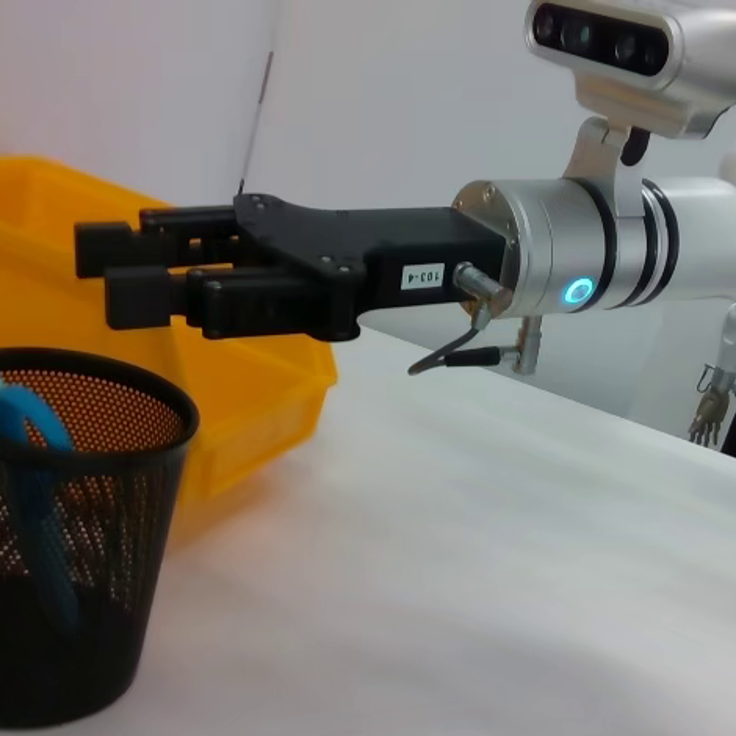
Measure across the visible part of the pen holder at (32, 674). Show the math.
Real size: about 12.7 cm
Edges: (79, 354), (79, 717)
Apparent size = 717 - 354 = 363 px
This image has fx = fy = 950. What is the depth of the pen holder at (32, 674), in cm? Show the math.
Distance = focal length * real size / apparent size = 950 * 12.7 / 363 = 33.2 cm
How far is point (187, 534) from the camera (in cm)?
45.6
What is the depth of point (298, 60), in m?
0.826
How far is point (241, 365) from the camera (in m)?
0.542
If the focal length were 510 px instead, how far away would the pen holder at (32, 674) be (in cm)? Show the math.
Distance = focal length * real size / apparent size = 510 * 12.7 / 363 = 17.8 cm
